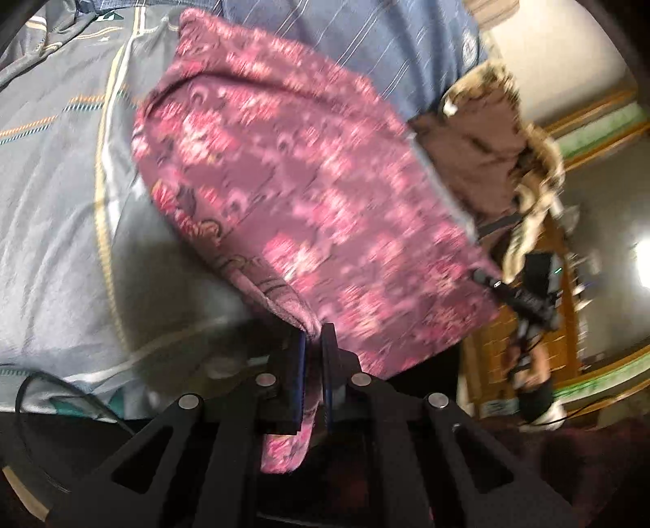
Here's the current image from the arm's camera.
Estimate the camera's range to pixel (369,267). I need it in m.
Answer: It's about 0.232 m away.
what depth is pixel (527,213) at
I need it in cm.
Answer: Roughly 55.0 cm from the viewpoint.
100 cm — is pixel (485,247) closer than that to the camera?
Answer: Yes
